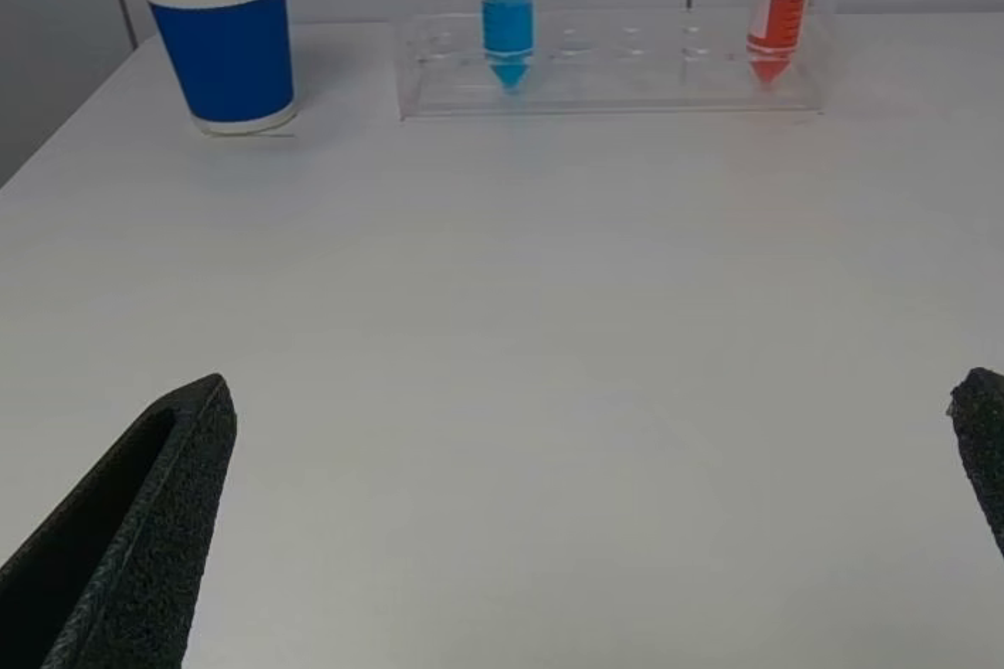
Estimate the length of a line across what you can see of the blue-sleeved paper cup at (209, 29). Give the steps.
True span: about 6.3 cm
Edge pixels: (161, 35), (287, 22)
Span in pixels = sqrt((287 - 161)^2 + (35 - 22)^2) = 127 px
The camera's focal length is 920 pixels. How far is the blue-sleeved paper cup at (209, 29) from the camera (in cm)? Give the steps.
Depth = focal length * true span / span in pixels = 920 * 6.3 / 127 = 45.6 cm
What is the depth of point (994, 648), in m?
0.244
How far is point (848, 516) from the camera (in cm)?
28.1
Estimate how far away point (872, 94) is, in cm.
53.3
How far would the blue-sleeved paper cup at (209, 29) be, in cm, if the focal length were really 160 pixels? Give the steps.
Depth = focal length * true span / span in pixels = 160 * 6.3 / 127 = 7.9 cm
